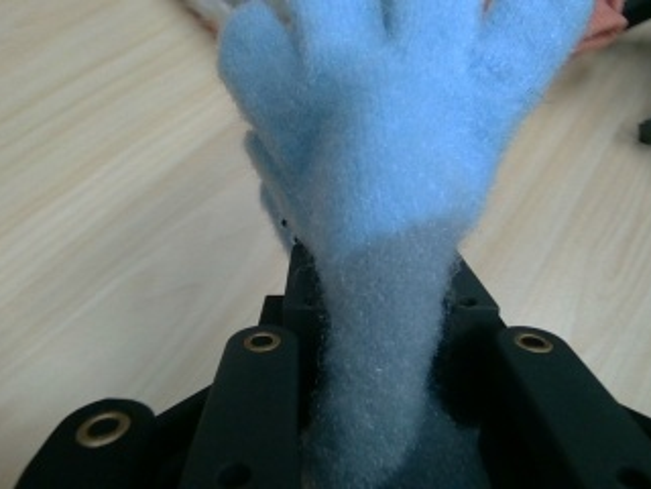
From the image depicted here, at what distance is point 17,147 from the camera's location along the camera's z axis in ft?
0.724

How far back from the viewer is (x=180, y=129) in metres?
0.240

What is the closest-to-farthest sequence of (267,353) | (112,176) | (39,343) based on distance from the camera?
(267,353) → (39,343) → (112,176)

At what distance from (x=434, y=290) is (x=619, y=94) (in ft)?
1.063

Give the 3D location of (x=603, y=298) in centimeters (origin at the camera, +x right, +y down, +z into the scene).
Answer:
(15.3, 3.0, 24.0)

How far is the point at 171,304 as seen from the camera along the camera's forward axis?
0.662 feet

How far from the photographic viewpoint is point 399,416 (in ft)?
0.245

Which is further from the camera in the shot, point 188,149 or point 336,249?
point 188,149

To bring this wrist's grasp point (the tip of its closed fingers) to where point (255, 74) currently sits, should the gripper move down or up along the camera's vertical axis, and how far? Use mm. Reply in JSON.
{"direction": "up", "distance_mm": 42}

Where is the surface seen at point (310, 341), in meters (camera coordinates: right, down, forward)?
(-0.003, 0.018, 0.081)

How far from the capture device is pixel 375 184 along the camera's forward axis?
75mm

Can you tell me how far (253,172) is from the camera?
9.31 inches

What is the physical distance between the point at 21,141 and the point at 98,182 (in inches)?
1.79

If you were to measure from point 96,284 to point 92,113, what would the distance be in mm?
97

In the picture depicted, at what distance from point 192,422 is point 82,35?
0.267 m

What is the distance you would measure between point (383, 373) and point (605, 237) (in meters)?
0.241

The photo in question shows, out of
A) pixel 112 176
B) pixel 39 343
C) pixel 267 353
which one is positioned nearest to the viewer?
pixel 267 353

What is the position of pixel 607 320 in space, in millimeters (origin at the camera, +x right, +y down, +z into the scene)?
(152, 41, 234)

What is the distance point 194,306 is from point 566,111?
26.9 centimetres

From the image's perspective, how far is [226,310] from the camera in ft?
0.671

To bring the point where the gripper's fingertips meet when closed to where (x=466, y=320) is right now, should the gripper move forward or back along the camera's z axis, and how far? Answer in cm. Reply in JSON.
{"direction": "back", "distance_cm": 3.5}

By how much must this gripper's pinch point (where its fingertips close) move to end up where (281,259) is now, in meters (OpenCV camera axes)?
(-0.033, 0.000, 0.105)

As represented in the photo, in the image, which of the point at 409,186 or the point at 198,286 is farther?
the point at 198,286

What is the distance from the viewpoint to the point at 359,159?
7.6 centimetres

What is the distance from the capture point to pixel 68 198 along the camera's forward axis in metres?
0.214

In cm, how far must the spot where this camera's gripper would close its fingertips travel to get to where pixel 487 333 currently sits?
4.0
